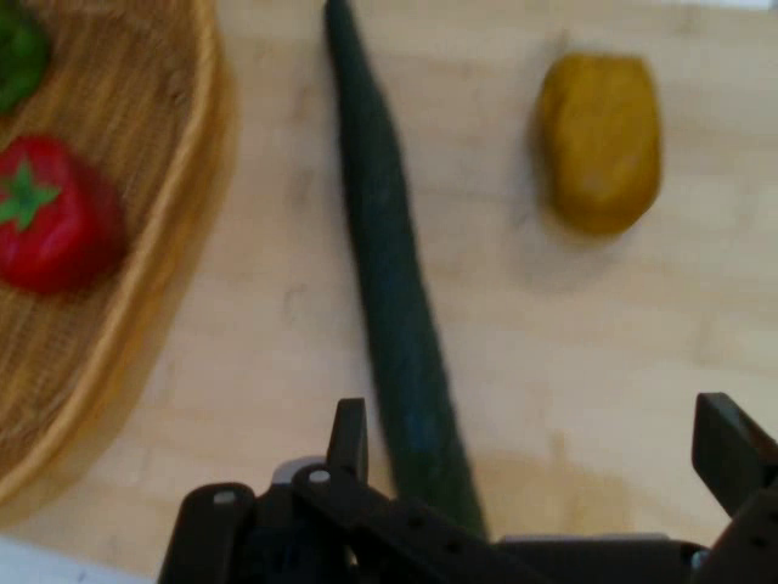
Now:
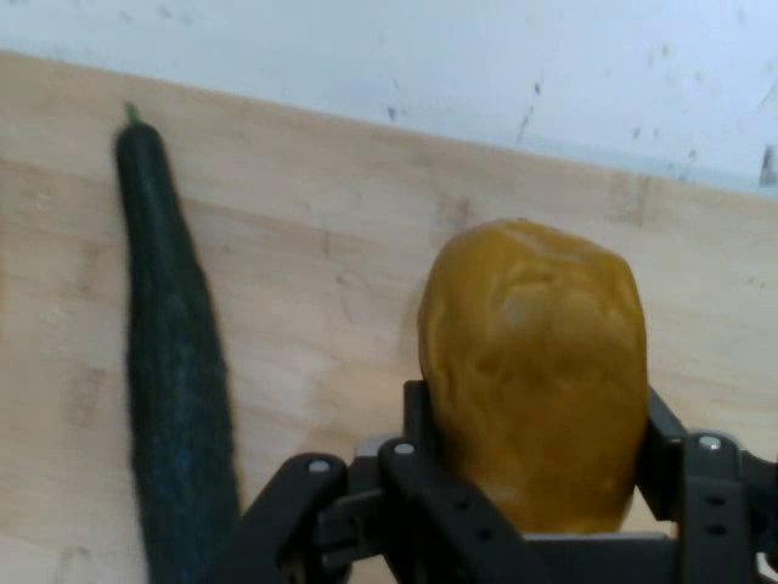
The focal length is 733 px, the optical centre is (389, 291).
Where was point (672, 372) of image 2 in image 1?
[719, 133]
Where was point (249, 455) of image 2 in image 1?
[418, 216]
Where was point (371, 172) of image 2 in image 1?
[495, 19]
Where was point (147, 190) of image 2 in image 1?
[344, 36]
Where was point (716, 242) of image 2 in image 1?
[745, 43]
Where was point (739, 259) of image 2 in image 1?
[762, 53]
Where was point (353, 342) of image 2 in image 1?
[487, 135]
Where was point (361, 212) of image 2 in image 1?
[489, 47]
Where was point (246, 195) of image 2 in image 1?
[407, 43]
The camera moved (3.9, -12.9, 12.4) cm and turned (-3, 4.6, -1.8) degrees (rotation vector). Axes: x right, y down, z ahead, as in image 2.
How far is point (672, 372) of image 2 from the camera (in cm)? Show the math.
In image 1: (719, 133)
Lens distortion: small
With the camera's turn undone = (719, 133) rotated by (3, -4.6, 1.8) degrees = (659, 108)
Disparity in y = 108 - 372 = -264 px
Pixels from centre = 108 - 291 = -183 px
Depth = (focal length * move down - pixels from centre * move ahead) / disparity = (733 * (-12.9) - (-183) * 12.4) / (-264) = (-9455.7 - (-2269.2)) / (-264) = -7186.5 / (-264) = 27.2 cm
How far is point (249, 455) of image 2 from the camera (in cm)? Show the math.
In image 1: (418, 216)
Lens distortion: small
With the camera's turn undone = (418, 216) rotated by (3, -4.6, 1.8) degrees = (362, 177)
Disparity in y = 177 - 455 = -278 px
Pixels from centre = 177 - 291 = -114 px
Depth = (focal length * move down - pixels from centre * move ahead) / disparity = (733 * (-12.9) - (-114) * 12.4) / (-278) = (-9455.7 - (-1413.6)) / (-278) = -8042.1 / (-278) = 28.9 cm
